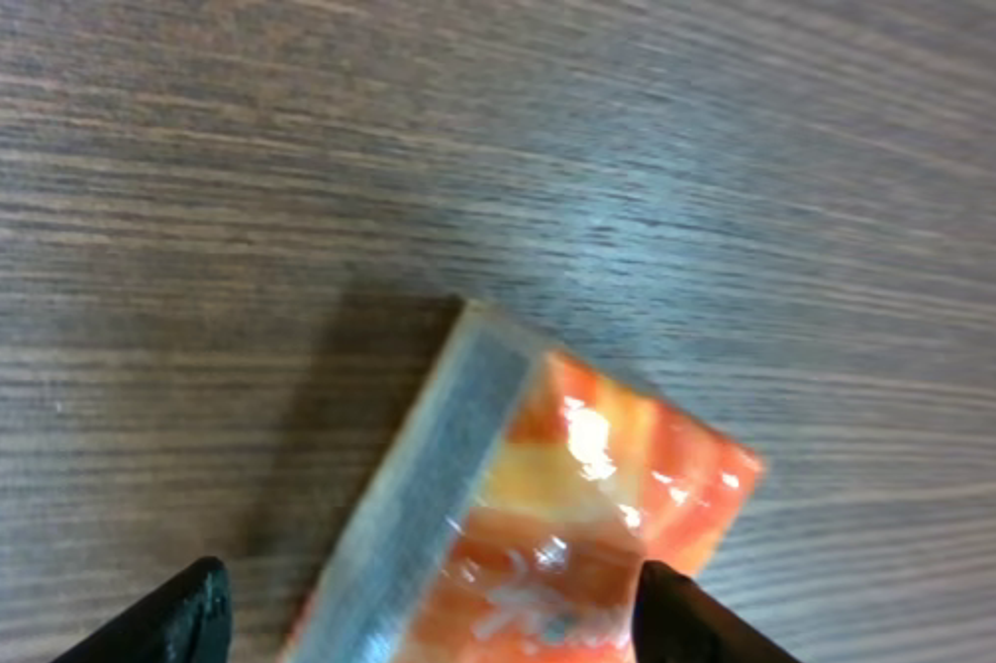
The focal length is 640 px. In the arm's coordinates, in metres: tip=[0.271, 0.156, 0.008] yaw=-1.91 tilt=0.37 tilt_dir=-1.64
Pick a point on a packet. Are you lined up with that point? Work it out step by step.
Packet: at (553, 477)
Going straight down, the gripper lands at: (430, 589)
Offset right in the image ≈ 0.015 m
Offset up in the image ≈ 0.019 m
Image right, in the arm's axes = (cos(yaw), sin(yaw)) = (cos(-1.91), sin(-1.91)) = (-0.333, -0.943)
Image up, in the arm's axes = (-sin(yaw), cos(yaw)) = (0.943, -0.333)
Move = offset right · image right + offset up · image up = 0.015 · (-0.333, -0.943) + 0.019 · (0.943, -0.333) = (0.013, -0.020) m
Target = tip + move = (0.271, 0.156) + (0.013, -0.020) = (0.284, 0.136) m
Distance to move = √(0.013² + (-0.020)²) = 0.024 m
Lined up (within 0.02 m)? 0.024 ≥ 0.02, so no
